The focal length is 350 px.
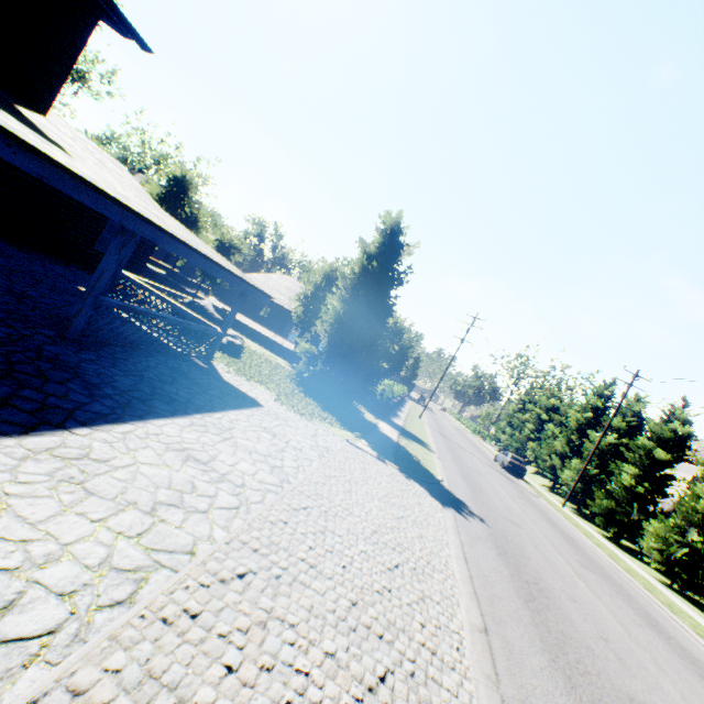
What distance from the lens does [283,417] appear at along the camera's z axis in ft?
33.5

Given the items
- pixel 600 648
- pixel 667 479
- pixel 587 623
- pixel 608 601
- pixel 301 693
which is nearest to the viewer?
pixel 301 693

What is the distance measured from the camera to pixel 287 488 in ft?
20.0

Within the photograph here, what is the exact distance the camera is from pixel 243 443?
6965 millimetres

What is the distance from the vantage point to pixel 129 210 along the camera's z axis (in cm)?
630

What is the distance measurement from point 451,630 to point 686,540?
21.7 meters

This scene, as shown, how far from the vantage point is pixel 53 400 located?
4922 millimetres

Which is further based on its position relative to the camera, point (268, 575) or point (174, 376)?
point (174, 376)

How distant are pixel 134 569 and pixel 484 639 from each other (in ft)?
15.3

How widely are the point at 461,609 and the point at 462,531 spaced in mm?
3777

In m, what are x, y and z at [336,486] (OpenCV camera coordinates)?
(-0.33, 2.80, 7.30)

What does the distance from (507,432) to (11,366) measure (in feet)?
179

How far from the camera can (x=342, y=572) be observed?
4590mm

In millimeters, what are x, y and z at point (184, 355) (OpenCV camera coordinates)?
(-5149, 118, 10805)

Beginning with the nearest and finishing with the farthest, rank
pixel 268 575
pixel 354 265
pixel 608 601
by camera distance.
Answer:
pixel 268 575, pixel 608 601, pixel 354 265

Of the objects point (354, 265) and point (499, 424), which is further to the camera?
point (499, 424)

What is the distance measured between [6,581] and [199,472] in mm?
2664

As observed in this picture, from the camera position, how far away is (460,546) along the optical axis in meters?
7.83

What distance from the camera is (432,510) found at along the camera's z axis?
9.16 meters

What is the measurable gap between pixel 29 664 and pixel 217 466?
3.43 metres

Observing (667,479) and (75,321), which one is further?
(667,479)

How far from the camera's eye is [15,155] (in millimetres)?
4613

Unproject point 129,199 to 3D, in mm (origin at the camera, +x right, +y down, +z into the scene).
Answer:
(-4358, -2981, 6887)
